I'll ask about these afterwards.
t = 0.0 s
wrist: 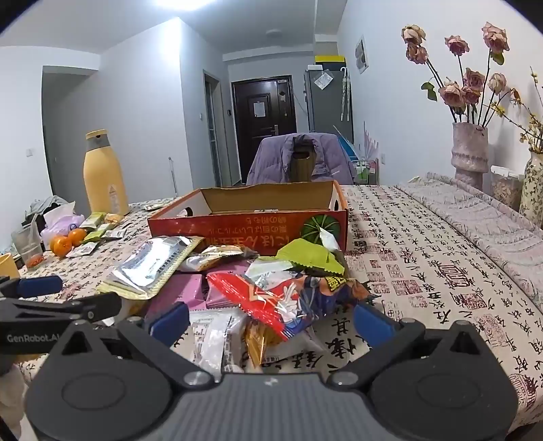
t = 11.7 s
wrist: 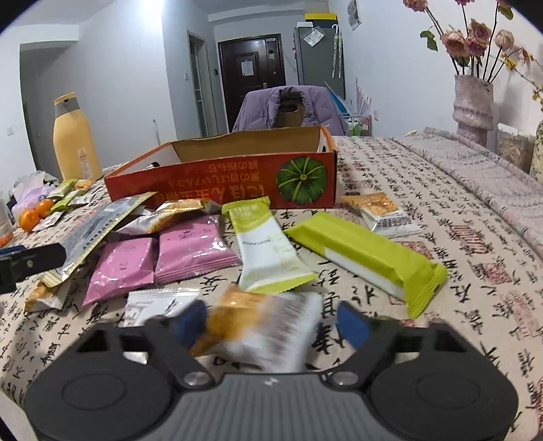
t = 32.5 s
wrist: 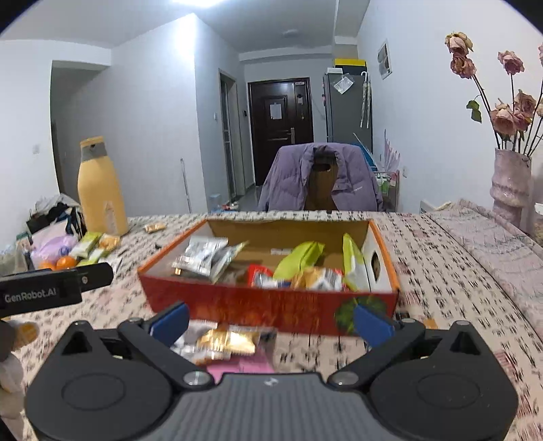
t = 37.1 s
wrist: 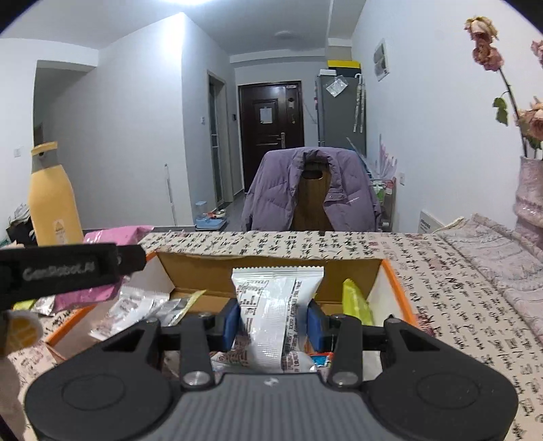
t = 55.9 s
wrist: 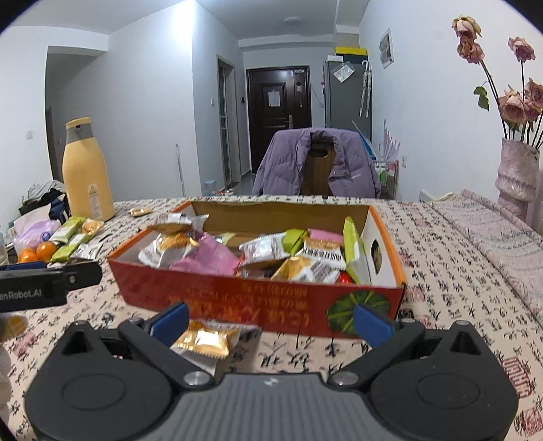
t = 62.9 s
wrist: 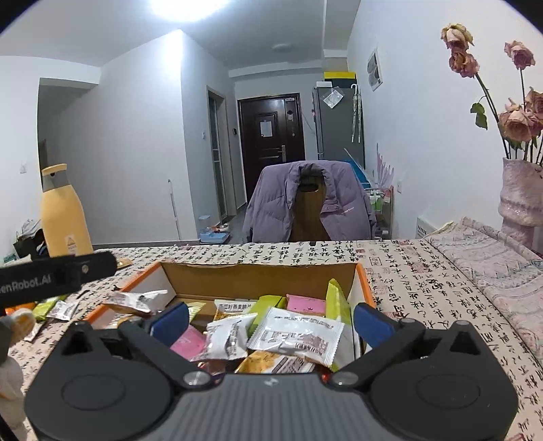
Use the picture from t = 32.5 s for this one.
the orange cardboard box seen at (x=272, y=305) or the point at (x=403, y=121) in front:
The orange cardboard box seen at (x=272, y=305)
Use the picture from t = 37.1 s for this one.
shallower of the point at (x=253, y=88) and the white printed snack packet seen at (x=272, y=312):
The white printed snack packet seen at (x=272, y=312)
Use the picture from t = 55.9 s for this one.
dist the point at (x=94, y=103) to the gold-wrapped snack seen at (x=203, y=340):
3.76 meters
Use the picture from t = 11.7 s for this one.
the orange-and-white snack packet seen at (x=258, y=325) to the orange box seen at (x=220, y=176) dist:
0.21 meters
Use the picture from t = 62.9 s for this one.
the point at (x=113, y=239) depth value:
2.96 meters
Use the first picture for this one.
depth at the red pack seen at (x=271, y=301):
0.17 meters
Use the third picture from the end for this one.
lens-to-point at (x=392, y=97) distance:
1.55 meters
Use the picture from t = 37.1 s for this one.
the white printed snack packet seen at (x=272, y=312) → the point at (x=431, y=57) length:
1.48 meters
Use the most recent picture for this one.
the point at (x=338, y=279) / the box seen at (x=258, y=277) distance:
0.12 meters
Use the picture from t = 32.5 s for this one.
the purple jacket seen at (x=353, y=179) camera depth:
1.15 meters
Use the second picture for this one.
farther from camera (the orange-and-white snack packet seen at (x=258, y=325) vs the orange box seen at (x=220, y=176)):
The orange box
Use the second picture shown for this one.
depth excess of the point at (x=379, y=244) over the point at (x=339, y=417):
0.14 meters
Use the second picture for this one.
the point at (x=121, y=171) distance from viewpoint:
0.34 meters
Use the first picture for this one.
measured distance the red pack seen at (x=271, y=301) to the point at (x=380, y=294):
0.16 meters
